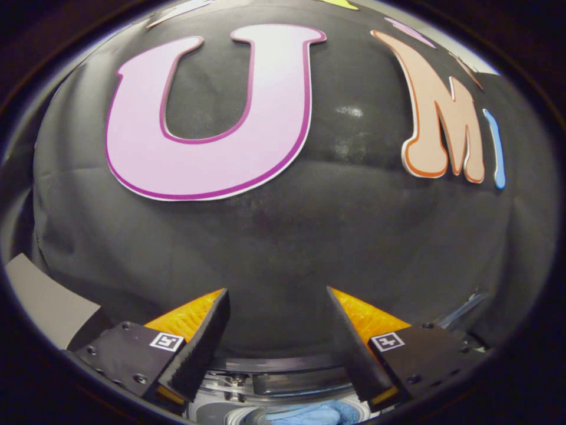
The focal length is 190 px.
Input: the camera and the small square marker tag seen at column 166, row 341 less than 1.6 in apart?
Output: no
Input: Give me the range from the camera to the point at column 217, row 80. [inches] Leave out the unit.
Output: 6.1
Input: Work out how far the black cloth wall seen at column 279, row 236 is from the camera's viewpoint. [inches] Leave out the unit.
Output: 8.4
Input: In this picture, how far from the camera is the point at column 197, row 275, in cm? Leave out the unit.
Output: 21.6
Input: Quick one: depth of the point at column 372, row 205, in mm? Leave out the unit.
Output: 216
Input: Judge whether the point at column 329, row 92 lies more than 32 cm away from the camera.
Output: no
